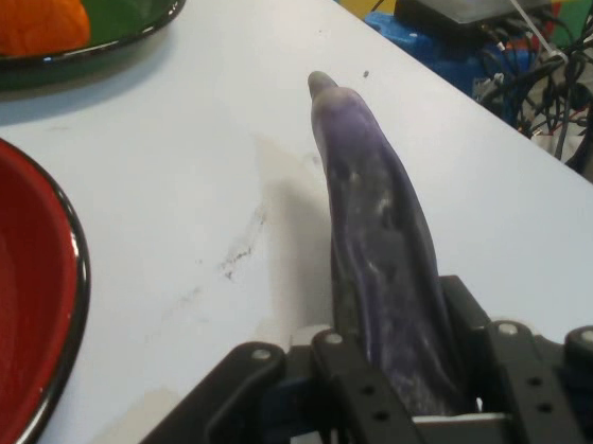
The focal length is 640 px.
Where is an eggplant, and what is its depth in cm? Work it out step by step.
Pixel: (381, 261)
Opposite edges: (331, 258), (428, 232)
Size in the image = √((428 − 331)² + (258 − 232)²) = 100 px
Real size ≈ 2.9 cm
Depth = focal length × real size ÷ size in the image = 640 × 2.9 ÷ 100 = 18.6 cm
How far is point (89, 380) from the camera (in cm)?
21.5
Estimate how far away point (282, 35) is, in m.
0.439
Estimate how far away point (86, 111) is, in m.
0.342
